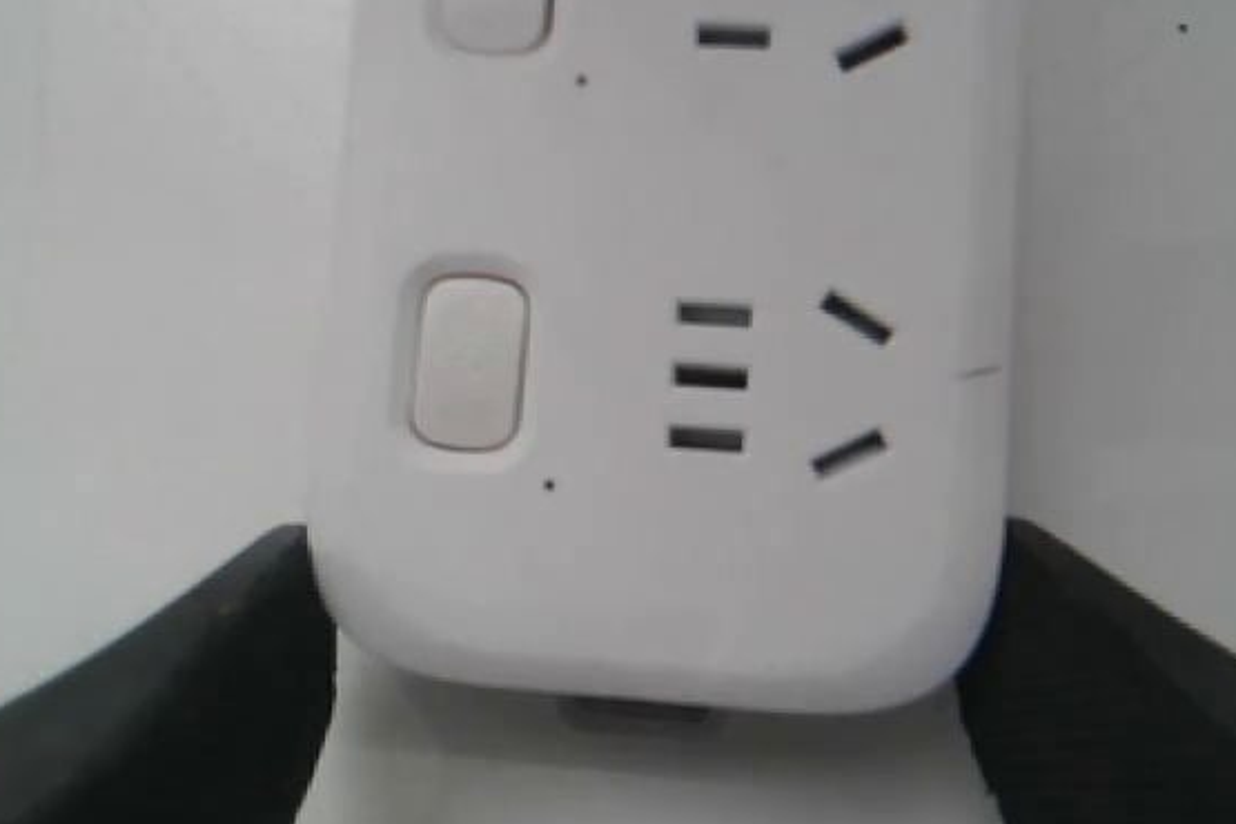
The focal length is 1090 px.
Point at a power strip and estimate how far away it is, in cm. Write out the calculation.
Pixel: (646, 540)
Edges: (341, 272), (1013, 294)
Apparent size = sqrt((1013 - 341)^2 + (294 - 272)^2) = 672 px
Actual size ≈ 6.9 cm
Distance = focal length * actual size / apparent size = 1090 * 6.9 / 672 = 11.2 cm
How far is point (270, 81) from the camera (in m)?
0.146
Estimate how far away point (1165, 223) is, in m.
0.139
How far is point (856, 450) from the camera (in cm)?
10.9
